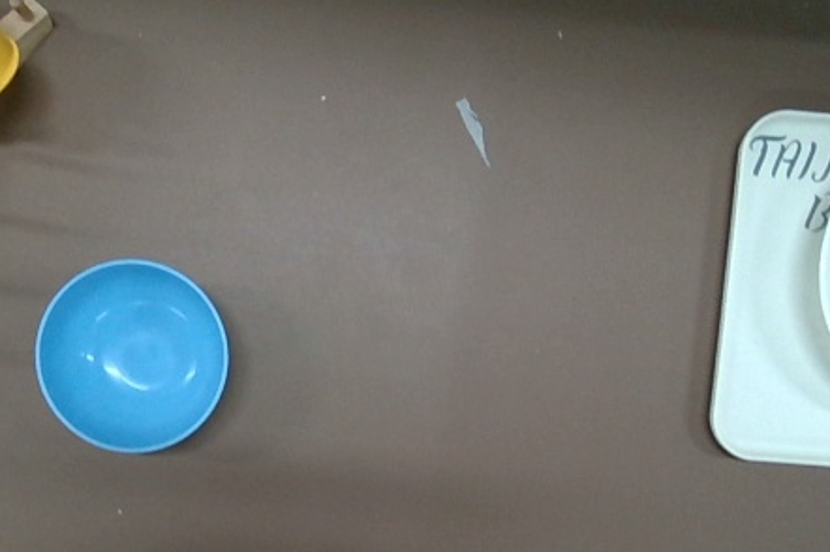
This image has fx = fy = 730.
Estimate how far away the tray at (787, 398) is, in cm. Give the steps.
Physical size ≈ 26.7 cm
Opposite edges: (810, 113), (810, 464)
Size in the image = 464 - 113 = 351 px
Depth = focal length · physical size / size in the image = 730 · 26.7 / 351 = 55.5 cm
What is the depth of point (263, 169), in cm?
54.7
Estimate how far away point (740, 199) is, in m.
0.549
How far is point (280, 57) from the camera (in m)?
0.543
